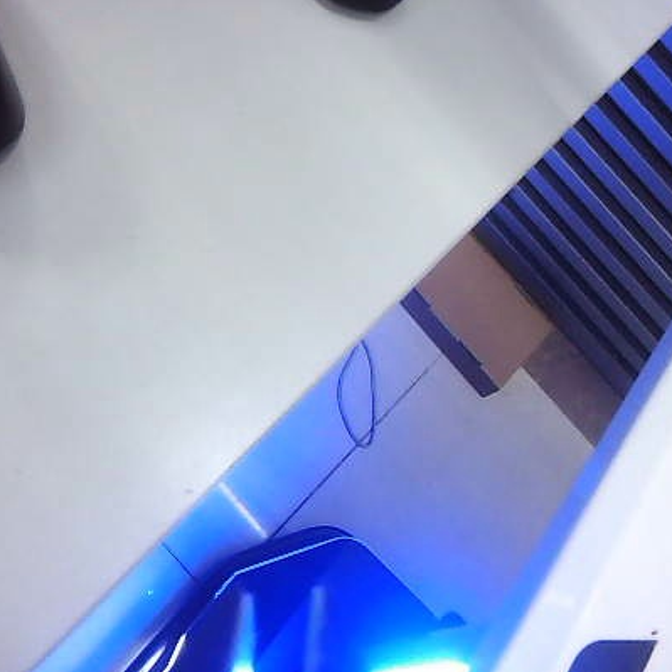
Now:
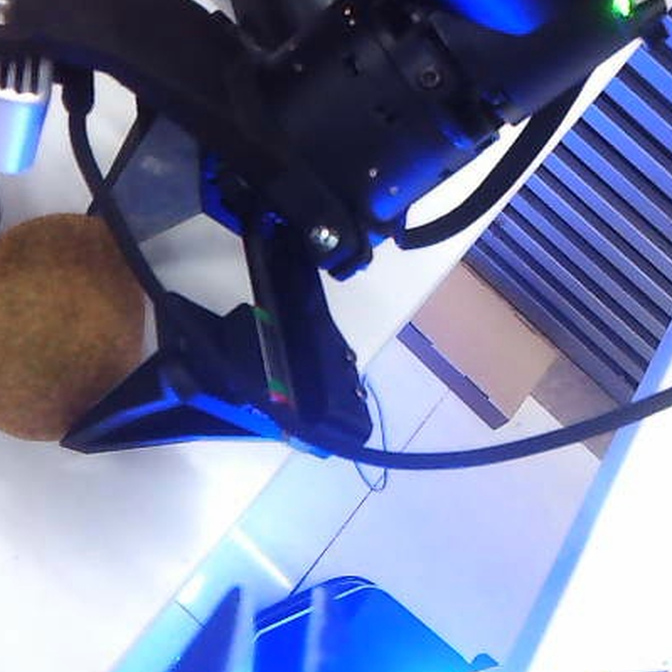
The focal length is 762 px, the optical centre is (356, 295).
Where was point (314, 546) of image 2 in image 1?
[294, 496]
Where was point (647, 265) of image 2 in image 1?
[653, 246]
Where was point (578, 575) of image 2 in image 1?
[576, 540]
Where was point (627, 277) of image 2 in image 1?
[631, 256]
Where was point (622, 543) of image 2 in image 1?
[622, 512]
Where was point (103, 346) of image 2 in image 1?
moved
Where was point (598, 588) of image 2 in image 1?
[595, 555]
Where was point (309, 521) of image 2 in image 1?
[292, 470]
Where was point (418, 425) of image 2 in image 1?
[408, 386]
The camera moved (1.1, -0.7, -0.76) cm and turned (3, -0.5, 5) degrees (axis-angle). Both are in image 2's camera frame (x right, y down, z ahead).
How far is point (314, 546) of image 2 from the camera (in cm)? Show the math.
Match in image 1: (294, 496)
Lens distortion: small
With the camera's turn undone = (294, 496) rotated by (-3, 0.5, -5) degrees = (320, 544)
Parallax in x = 320 − 314 = 6 px, too small to triangulate
Estimated depth ≈ 104.2 cm
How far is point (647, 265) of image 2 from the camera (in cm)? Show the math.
Match in image 1: (653, 246)
Lens distortion: small
With the camera's turn undone = (653, 246) rotated by (-3, 0.5, -5) degrees = (656, 260)
Parallax in x = 656 − 647 = 9 px, too small to triangulate
Estimated depth ≈ 108.1 cm
